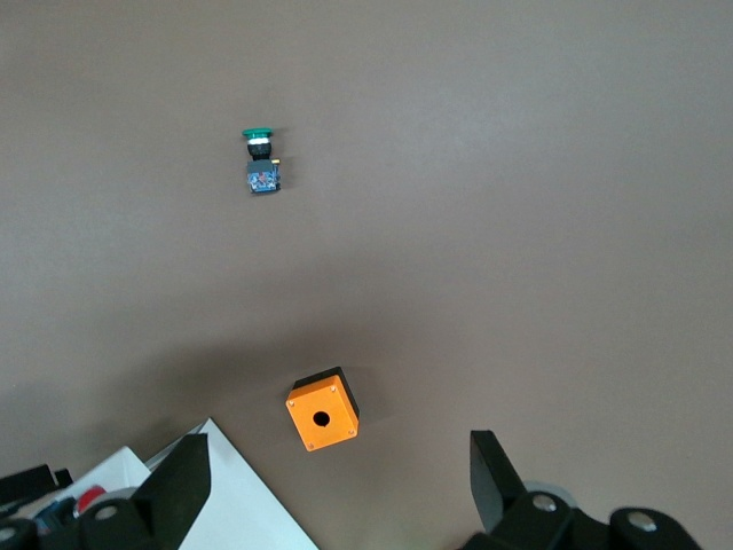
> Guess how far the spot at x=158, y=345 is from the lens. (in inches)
25.2 inches
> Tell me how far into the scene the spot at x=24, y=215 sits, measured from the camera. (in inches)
23.9 inches
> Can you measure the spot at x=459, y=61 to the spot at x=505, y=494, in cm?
54.2 centimetres
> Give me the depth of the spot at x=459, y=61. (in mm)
543 millimetres
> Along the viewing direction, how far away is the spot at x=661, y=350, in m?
0.611 metres
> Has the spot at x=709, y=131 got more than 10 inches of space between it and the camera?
yes
